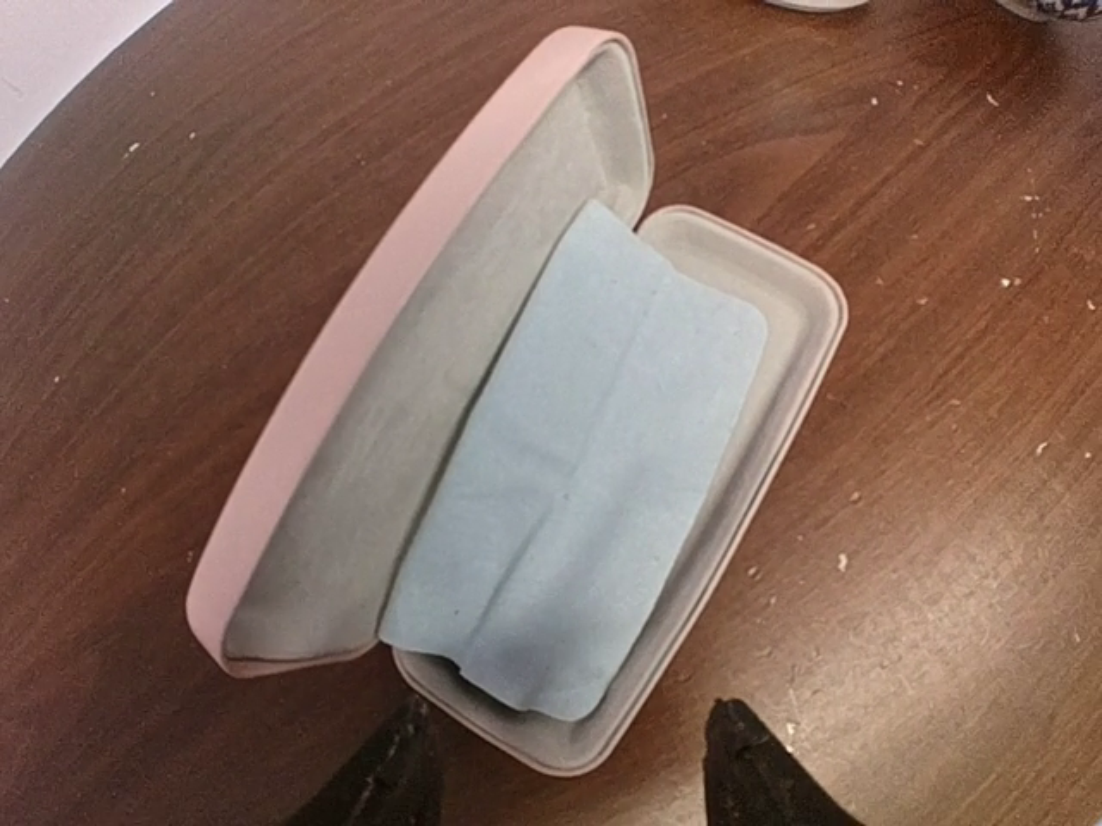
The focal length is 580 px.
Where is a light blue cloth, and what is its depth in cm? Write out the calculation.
Location: (560, 515)
Opposite edges: (470, 415), (692, 520)
Size in the image = √((692 - 470)² + (520 - 415)²) = 246 px
Real size ≈ 6.7 cm
Distance = focal length · real size / size in the image = 580 · 6.7 / 246 = 15.8 cm
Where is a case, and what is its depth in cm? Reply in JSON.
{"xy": [300, 560], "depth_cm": 10.3}
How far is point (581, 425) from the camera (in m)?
0.158
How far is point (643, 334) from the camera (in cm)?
16.6
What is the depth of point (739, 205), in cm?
18.3
